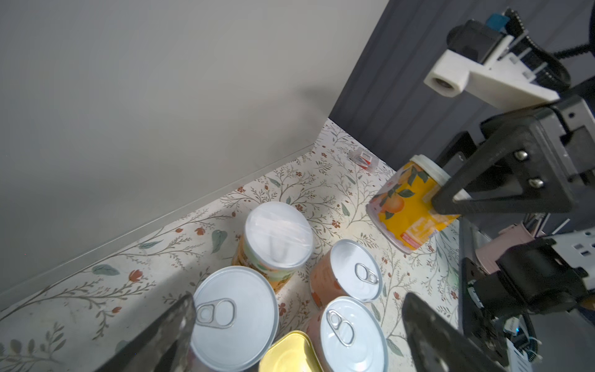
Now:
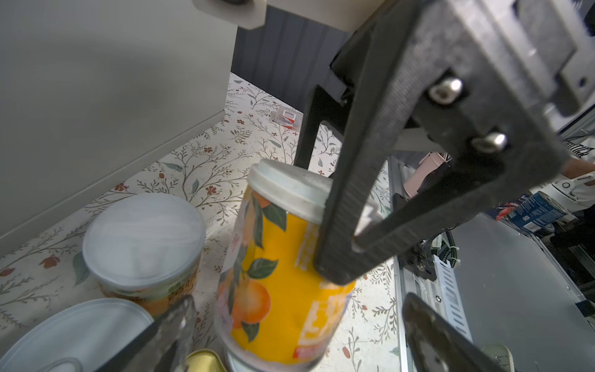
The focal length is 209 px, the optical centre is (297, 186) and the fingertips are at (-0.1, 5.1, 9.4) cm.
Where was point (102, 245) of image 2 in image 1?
[255, 230]
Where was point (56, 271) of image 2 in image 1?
[203, 238]
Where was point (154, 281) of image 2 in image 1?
[281, 266]
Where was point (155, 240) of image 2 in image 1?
[283, 236]
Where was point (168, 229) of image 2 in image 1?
[291, 231]
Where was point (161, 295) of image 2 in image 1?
[277, 279]
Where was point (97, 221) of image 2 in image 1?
[252, 213]
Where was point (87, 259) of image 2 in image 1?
[248, 236]
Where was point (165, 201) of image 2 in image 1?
[288, 210]
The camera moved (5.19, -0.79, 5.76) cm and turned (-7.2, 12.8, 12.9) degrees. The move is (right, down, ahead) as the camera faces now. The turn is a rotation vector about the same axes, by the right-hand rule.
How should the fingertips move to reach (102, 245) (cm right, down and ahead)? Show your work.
Match in image 1: (255, 230)
Lens distortion: small
Corrected for the turn = (255, 230) rotated by (7.2, -12.8, -12.9) degrees = (214, 219)
Disparity in x = 214 − 102 = 112 px
Pixels from centre = 214 − 297 = -83 px
Depth = (focal length × move right − pixels from centre × move ahead) ÷ disparity = (209 × 5.19 − (-83) × 5.76) ÷ 112 = (1084.71 − (-478.08)) ÷ 112 = 1562.79 ÷ 112 = 14.0 cm
Right of the camera ≈ -13.2 cm
Down from the camera ≈ 3.7 cm
From the fingertips = (right, down, depth) − fingertips = (-13.2, 3.7, 14.0) − (-0.1, 5.1, 9.4) = (-13.1, -1.4, 4.6) cm
Between the fingers? no
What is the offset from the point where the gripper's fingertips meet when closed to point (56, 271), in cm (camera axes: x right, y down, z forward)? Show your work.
Match in image 1: (203, 238)
Lens distortion: small
Corrected for the turn = (203, 238) rotated by (7.2, -12.8, -12.9) degrees = (157, 243)
Disparity in x = 157 − 56 = 101 px
Pixels from centre = 157 − 297 = -140 px
Depth = (focal length × move right − pixels from centre × move ahead) ÷ disparity = (209 × 5.19 − (-140) × 5.76) ÷ 101 = (1084.71 − (-806.4)) ÷ 101 = 1891.11 ÷ 101 = 18.7 cm
Right of the camera ≈ -21.7 cm
Down from the camera ≈ 7.1 cm
From the fingertips = (right, down, depth) − fingertips = (-21.7, 7.1, 18.7) − (-0.1, 5.1, 9.4) = (-21.6, 2.0, 9.3) cm
Between the fingers? no
